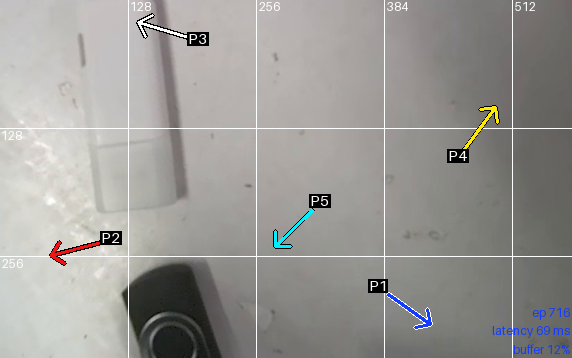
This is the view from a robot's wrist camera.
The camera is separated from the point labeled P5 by 12.2 centimeters.
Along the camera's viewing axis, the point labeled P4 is 12.3 centimeters out.
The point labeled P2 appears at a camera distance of 11.7 centimeters.
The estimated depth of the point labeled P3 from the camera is 11.2 centimeters.
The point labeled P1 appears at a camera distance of 12.7 centimeters.
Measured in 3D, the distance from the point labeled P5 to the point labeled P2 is 6.0 centimeters.
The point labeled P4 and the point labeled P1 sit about 5.0 centimeters from each other.
